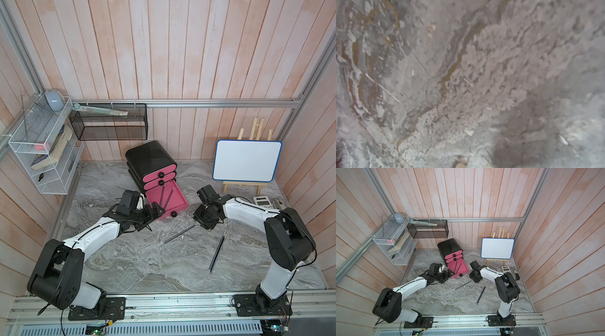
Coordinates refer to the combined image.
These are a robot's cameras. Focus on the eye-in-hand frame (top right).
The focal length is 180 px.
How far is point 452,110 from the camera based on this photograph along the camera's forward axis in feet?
0.332

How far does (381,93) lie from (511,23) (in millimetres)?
82

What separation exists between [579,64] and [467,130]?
2.38 inches

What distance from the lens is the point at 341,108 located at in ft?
0.402

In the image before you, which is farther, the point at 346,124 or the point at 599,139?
the point at 346,124

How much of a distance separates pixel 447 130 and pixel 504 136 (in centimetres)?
3.2

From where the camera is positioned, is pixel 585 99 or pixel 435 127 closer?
pixel 585 99

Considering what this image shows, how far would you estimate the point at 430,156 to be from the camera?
11.5cm

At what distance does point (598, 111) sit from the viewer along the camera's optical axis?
84 millimetres

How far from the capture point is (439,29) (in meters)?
0.091

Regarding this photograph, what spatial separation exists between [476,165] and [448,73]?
5.5cm

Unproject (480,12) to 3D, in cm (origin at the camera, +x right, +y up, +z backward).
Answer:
(0.4, 2.8, -8.4)

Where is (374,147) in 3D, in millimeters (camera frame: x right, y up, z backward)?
(-71, -44, -126)

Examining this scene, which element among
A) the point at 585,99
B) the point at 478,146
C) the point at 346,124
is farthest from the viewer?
the point at 346,124

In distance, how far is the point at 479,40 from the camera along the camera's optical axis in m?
0.088

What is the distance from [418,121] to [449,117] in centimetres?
2.1

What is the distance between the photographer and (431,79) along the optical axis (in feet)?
0.326

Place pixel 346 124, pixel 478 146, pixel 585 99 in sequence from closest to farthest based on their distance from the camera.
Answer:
pixel 585 99 → pixel 478 146 → pixel 346 124

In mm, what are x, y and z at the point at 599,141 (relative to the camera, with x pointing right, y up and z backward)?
(58, -25, -87)

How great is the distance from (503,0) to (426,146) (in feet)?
0.285

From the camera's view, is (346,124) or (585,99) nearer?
(585,99)

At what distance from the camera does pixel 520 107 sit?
9.2 cm

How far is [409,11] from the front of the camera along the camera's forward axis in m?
0.092
